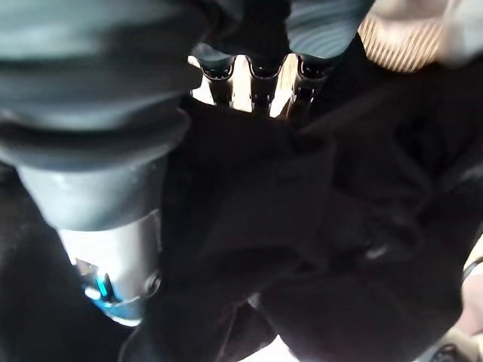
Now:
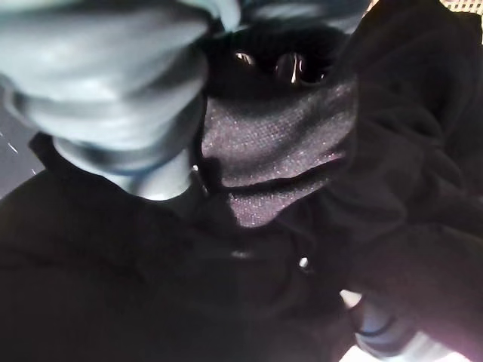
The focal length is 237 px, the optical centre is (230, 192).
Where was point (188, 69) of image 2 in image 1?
on the gripper
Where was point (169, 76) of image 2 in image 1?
on the gripper
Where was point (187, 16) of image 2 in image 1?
on the gripper
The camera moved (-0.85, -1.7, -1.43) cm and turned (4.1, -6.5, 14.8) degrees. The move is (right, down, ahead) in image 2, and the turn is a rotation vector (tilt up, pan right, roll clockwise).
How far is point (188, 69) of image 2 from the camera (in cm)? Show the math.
Same point in image 1: it moves with the camera, so can't triangulate
Depth ≈ 5.5 cm
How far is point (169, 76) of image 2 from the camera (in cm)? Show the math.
Same point in image 1: it moves with the camera, so can't triangulate
Depth ≈ 5.3 cm
